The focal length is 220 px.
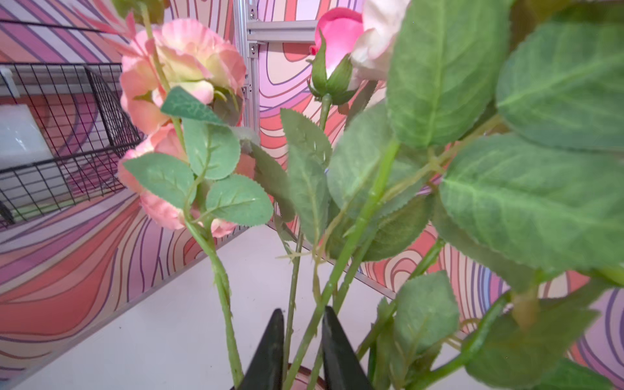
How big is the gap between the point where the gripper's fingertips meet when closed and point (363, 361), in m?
0.166

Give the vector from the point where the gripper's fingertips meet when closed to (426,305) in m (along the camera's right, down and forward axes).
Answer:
(0.062, -0.001, 0.010)

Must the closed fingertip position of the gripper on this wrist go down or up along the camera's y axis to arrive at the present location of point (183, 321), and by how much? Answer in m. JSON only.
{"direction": "down", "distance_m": 0.171}

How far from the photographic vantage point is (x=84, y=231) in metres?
0.382

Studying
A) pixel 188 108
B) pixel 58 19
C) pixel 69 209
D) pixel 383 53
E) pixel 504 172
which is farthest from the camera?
pixel 69 209

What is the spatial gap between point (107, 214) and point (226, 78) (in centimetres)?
41.7

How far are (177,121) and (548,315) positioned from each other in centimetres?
18.0

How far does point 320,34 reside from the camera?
0.512ft

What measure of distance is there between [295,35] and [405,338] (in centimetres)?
47.4

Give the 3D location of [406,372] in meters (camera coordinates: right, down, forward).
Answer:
(0.054, 0.084, 0.109)

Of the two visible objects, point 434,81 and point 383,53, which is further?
point 383,53

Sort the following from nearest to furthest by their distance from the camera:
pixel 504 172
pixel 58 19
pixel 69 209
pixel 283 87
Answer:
1. pixel 504 172
2. pixel 58 19
3. pixel 69 209
4. pixel 283 87

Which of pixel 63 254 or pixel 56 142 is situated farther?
pixel 63 254

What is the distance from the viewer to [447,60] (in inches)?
2.51

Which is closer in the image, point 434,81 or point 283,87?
point 434,81

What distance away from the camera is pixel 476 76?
64mm

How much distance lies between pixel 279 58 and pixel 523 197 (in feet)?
1.722

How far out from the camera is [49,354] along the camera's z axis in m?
0.391

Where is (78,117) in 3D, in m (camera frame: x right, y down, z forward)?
(-0.324, -0.107, 0.320)

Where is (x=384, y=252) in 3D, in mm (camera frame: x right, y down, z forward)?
(45, 28, 114)

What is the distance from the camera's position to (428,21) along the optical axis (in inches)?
2.46

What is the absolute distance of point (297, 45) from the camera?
0.452 metres

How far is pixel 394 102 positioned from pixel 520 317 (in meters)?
0.091

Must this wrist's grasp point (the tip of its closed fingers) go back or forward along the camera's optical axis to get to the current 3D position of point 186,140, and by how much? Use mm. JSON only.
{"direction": "forward", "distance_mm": 21}

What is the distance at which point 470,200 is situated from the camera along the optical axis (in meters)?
0.069

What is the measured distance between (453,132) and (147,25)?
155mm

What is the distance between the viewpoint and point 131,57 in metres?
0.119
